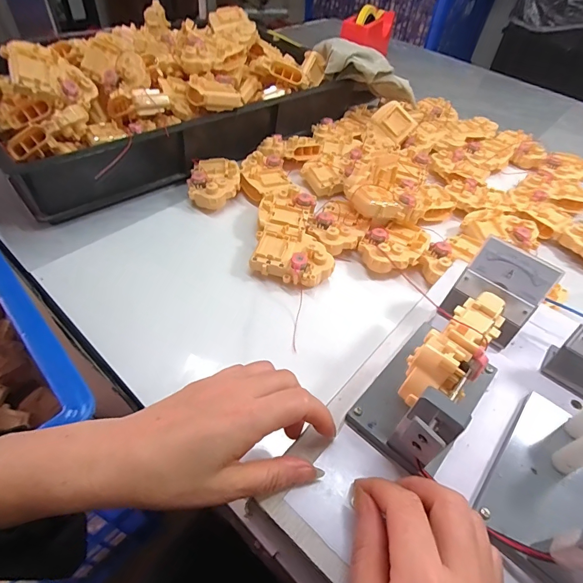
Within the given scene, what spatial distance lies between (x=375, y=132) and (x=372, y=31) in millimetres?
444

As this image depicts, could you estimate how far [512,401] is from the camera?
12.09 inches

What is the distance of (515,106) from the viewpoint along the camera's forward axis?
2.905 feet

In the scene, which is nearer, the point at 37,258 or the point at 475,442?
the point at 475,442

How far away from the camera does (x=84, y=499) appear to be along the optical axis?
206mm

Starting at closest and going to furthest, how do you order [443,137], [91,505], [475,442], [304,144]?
[91,505] → [475,442] → [304,144] → [443,137]

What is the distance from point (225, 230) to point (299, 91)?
11.34 inches

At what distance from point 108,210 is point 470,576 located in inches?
20.80

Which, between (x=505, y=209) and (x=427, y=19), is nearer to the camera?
(x=505, y=209)

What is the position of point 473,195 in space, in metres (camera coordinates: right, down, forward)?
(0.275, -0.145, 0.576)

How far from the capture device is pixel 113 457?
209 mm

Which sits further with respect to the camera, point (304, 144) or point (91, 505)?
point (304, 144)

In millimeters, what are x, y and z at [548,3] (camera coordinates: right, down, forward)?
(1041, -1166, 1541)

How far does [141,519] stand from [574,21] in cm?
214.5

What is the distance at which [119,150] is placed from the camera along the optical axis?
470 mm

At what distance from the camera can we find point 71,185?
0.469 m

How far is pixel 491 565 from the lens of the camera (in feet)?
0.669

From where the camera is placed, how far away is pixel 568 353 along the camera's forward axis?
0.311 m

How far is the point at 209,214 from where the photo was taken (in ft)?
1.762

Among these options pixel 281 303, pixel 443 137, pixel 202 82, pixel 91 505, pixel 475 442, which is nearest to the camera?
pixel 91 505

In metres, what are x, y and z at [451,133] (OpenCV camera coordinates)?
(0.294, -0.290, 0.701)

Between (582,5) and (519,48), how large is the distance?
23.0 cm

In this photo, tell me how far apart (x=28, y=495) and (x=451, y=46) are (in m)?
2.265
